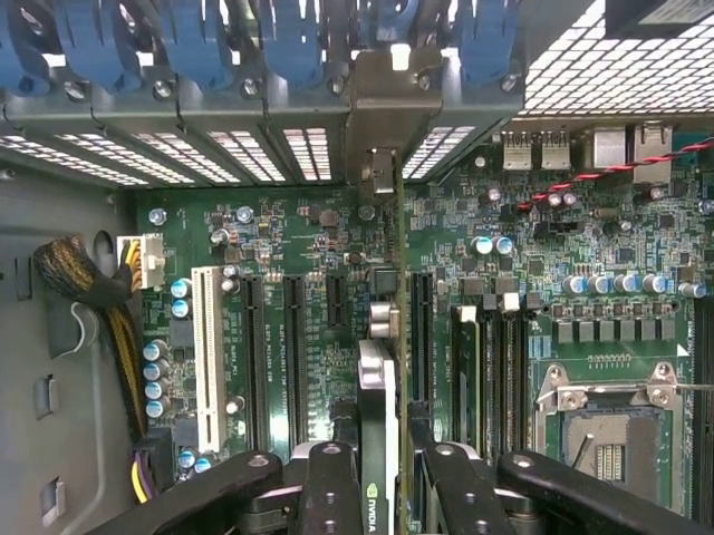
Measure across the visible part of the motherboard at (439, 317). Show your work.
Actual size ≈ 27.6 cm
Edges: (142, 298), (695, 335)
Size in the image = sqrt((695 - 142)^2 + (335 - 298)^2) = 554 px
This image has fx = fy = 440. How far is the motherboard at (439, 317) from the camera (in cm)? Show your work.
Distance from the camera = focal length * actual size / size in the image = 440 * 27.6 / 554 = 21.9 cm
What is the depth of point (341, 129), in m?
0.12
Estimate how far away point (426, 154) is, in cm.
15.3
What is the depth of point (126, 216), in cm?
21.0
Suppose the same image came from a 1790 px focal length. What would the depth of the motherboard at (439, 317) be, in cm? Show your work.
Distance from the camera = focal length * actual size / size in the image = 1790 * 27.6 / 554 = 89.2 cm
